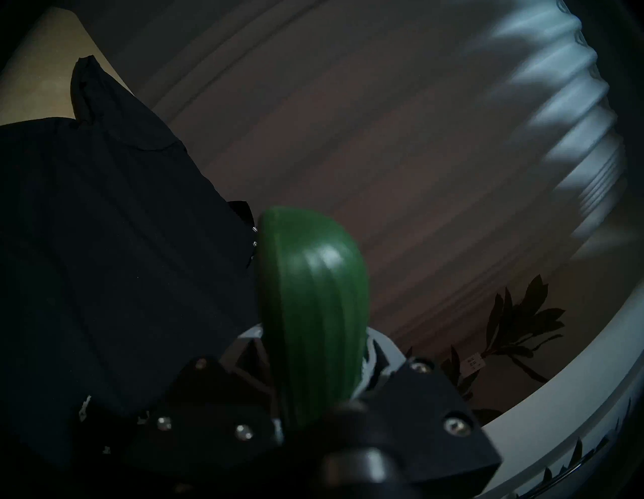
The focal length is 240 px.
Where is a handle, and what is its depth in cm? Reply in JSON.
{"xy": [313, 313], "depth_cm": 6.6}
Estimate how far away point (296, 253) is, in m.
0.07
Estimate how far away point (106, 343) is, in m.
0.12
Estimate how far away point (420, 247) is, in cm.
113.6
